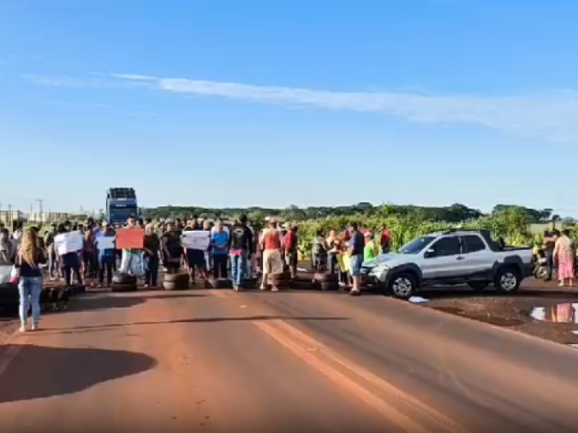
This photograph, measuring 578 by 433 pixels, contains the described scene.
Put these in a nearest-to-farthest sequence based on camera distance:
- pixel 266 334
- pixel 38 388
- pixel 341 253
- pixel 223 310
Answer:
pixel 38 388 < pixel 266 334 < pixel 223 310 < pixel 341 253

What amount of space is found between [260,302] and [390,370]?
8.15 metres

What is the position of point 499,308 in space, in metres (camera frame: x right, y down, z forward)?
(4.73, 2.07, 18.21)

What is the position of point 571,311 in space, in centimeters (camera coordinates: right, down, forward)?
(624, 211, 1786)

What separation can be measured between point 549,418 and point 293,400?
2.48 meters

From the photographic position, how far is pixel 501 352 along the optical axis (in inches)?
446

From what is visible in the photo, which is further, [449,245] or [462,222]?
[462,222]

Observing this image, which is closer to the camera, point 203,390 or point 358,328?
point 203,390

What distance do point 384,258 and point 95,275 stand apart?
8.32m

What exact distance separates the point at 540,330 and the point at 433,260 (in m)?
7.86

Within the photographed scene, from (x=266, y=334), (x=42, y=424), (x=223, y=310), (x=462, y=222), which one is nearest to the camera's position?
(x=42, y=424)

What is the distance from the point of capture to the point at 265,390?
8.72m

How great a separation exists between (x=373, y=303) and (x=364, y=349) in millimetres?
6694

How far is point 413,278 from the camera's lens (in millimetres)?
21537

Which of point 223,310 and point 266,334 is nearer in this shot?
point 266,334

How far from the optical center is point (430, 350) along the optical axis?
1151 centimetres

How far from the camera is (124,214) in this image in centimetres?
5907

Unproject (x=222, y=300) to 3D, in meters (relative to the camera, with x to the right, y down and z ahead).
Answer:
(-1.48, 1.87, 18.06)

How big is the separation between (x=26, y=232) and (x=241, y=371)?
5.79 metres

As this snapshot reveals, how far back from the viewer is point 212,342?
39.6 ft

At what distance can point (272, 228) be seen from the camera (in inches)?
814

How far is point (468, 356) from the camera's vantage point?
11.0 m

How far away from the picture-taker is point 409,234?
43981 millimetres
